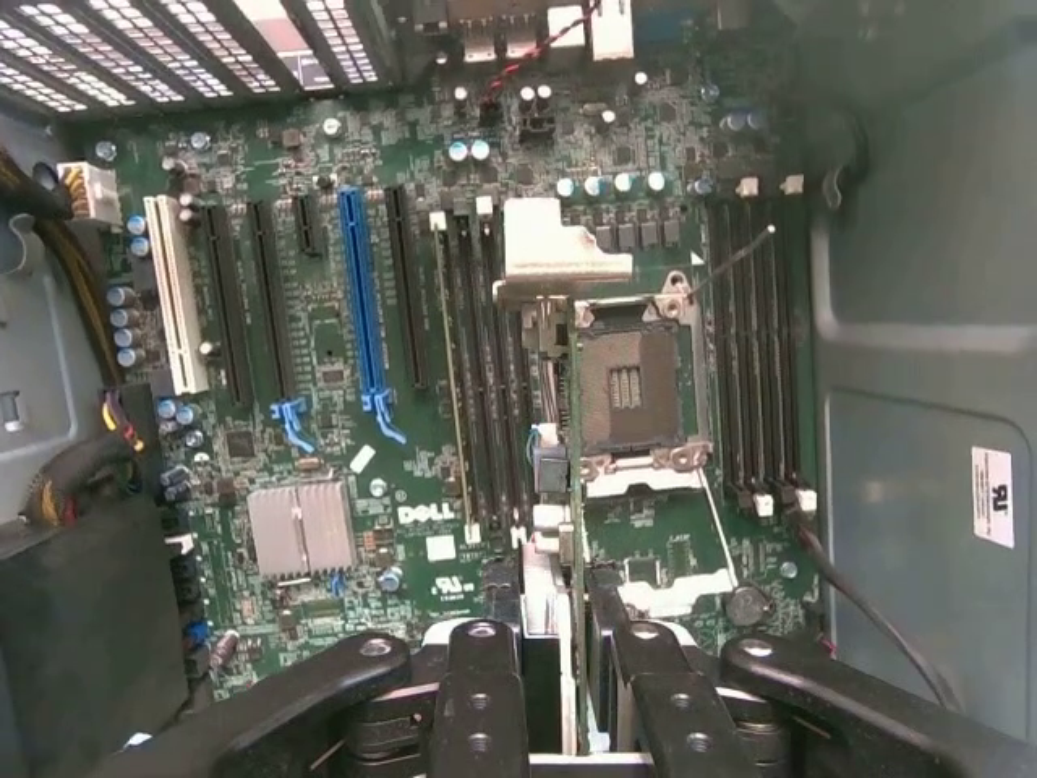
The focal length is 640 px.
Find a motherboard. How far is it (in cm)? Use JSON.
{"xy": [426, 320], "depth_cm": 29.3}
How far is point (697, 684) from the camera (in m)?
0.089
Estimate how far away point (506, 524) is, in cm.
29.8
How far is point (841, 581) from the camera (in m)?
0.263
